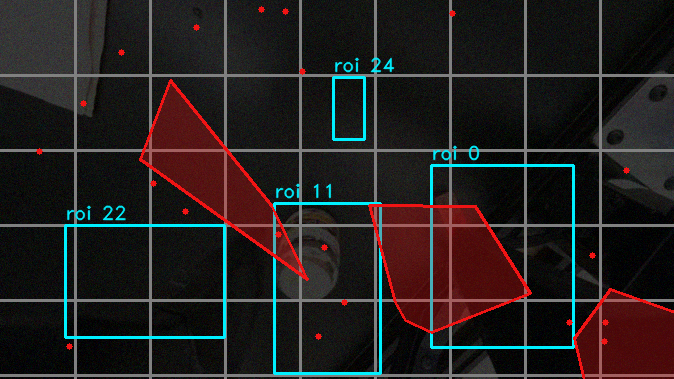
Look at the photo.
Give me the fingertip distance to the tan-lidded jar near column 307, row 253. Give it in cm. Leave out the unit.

9.5

